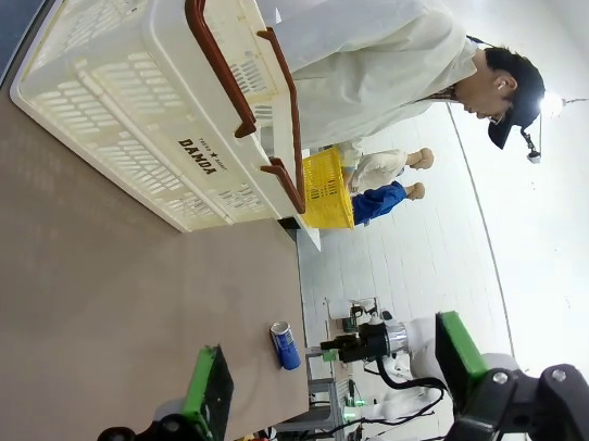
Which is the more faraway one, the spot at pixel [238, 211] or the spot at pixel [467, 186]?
The spot at pixel [467, 186]

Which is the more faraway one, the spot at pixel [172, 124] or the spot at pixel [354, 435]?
The spot at pixel [354, 435]

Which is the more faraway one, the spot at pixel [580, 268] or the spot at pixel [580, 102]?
The spot at pixel [580, 102]

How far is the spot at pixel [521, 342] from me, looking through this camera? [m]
Approximately 3.84 m

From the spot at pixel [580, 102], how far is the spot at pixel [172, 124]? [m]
Approximately 5.98 m

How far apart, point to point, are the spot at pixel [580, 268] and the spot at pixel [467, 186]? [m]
Approximately 1.84 m

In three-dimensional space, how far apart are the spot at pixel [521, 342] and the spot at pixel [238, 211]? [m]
Approximately 4.45 m

